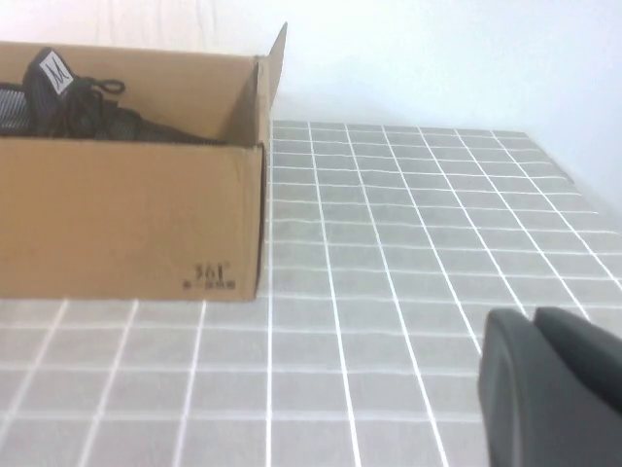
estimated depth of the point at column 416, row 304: 424 millimetres
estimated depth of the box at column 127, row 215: 383 millimetres
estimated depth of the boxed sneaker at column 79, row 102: 483 millimetres
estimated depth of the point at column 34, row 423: 313 millimetres
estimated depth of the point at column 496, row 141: 702 millimetres
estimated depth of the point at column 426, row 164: 633 millimetres
